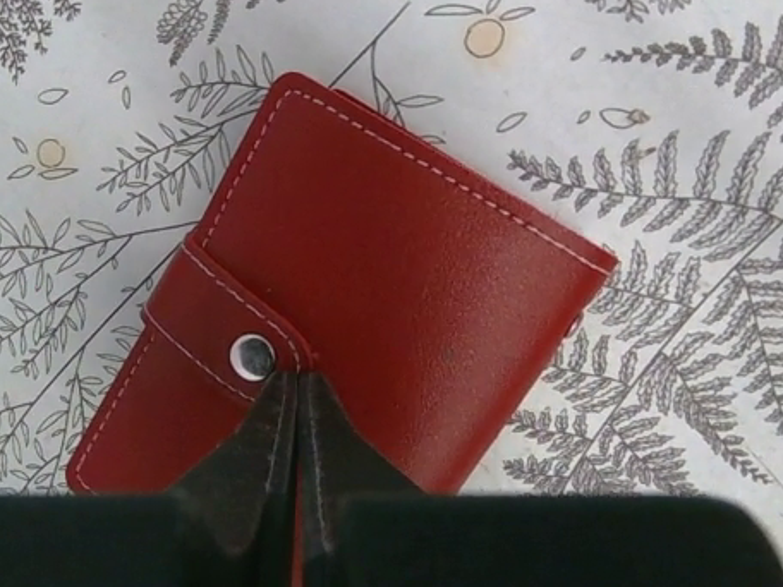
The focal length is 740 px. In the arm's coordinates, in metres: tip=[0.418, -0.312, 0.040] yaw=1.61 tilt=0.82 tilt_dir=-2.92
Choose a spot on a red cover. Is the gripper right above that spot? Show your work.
Red cover: at (412, 285)
Going straight down, the gripper lands at: (323, 357)
Gap right in the picture ~ 0.022 m
Gap up in the picture ~ 0.019 m
Picture right, in the arm's axes = (cos(yaw), sin(yaw)) = (cos(1.61), sin(1.61)) = (-0.039, 0.999)
Picture up, in the arm's axes = (-sin(yaw), cos(yaw)) = (-0.999, -0.039)
Move = gap right * picture right + gap up * picture up = 0.022 * (-0.039, 0.999) + 0.019 * (-0.999, -0.039) = (-0.020, 0.021) m
New position = tip + move = (0.418, -0.312) + (-0.020, 0.021) = (0.398, -0.291) m
Distance to move = sqrt((-0.020)**2 + 0.021**2) = 0.029 m
Lined up (within 0.02 m)? 0.029 >= 0.02, so no
